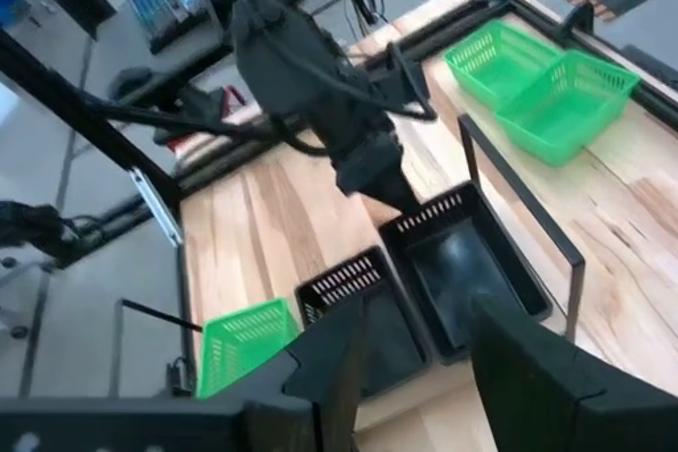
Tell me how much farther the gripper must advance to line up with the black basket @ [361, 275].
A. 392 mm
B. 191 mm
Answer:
A. 392 mm
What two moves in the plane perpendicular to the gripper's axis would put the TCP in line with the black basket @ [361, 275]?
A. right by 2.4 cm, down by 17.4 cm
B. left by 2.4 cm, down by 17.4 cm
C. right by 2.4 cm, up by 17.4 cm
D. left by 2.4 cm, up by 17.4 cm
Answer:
B. left by 2.4 cm, down by 17.4 cm
